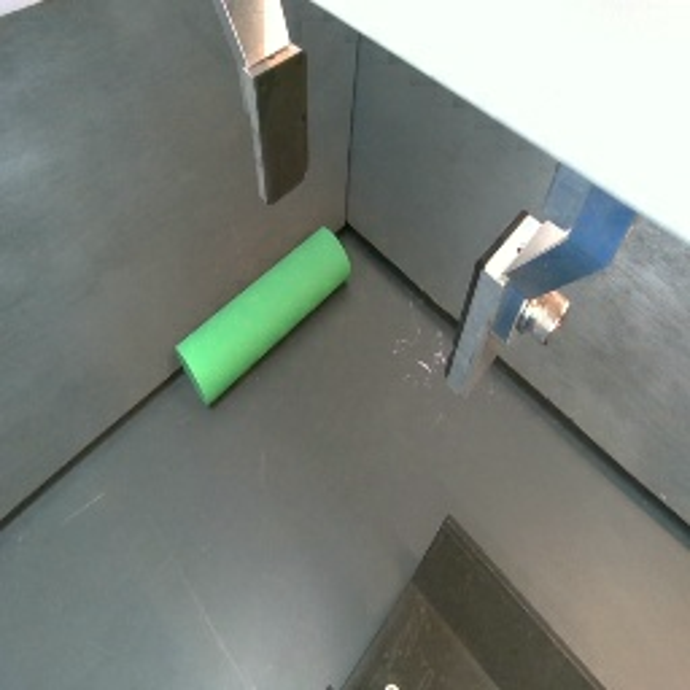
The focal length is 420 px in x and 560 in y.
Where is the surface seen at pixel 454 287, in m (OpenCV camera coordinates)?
(0.099, -0.039, 0.356)

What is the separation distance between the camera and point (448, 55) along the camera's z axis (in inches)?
2.88

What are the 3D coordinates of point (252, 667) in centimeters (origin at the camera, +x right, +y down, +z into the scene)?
(-5.0, 14.1, 24.6)

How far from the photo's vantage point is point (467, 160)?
355 mm

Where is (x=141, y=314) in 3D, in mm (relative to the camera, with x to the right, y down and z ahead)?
(-148, -19, 319)

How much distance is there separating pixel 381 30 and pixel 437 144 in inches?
12.37

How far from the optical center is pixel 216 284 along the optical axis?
1.143 ft

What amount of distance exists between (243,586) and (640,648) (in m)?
0.242

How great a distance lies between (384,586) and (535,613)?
0.088 metres

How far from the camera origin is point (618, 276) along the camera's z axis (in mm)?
299

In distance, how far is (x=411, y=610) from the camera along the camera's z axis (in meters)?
0.254

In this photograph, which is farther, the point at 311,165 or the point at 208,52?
the point at 311,165

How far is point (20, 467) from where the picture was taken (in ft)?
0.926

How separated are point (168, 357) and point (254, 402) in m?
0.073

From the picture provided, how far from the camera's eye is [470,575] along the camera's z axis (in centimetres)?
24.1

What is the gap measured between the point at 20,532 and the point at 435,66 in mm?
336

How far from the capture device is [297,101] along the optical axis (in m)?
0.136

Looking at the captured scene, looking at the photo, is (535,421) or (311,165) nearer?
(535,421)

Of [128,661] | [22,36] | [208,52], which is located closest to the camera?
[128,661]

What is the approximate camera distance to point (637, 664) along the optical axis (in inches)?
9.72

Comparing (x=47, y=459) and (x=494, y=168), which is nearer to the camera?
(x=47, y=459)

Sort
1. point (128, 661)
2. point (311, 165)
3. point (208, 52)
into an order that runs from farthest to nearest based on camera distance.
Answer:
point (311, 165) → point (208, 52) → point (128, 661)

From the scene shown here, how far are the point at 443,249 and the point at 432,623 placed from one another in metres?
0.221
